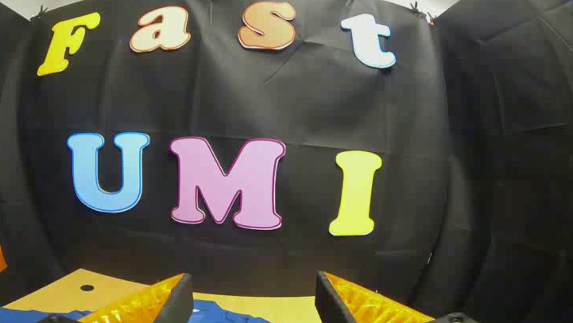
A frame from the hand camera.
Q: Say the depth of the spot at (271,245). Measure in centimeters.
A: 81.1
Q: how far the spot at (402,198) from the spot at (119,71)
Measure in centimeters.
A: 116.5
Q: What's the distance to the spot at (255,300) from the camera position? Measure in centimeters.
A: 79.0
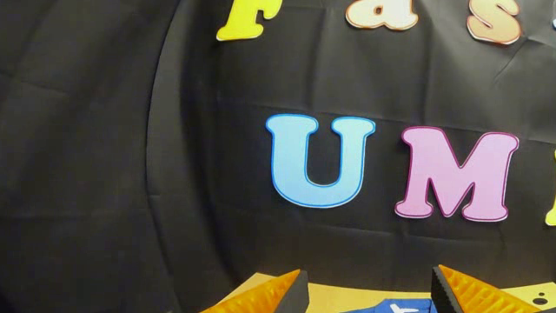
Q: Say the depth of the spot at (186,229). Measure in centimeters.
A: 102.0
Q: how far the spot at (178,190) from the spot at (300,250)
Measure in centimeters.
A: 51.0
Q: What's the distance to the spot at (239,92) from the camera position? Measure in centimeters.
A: 92.8
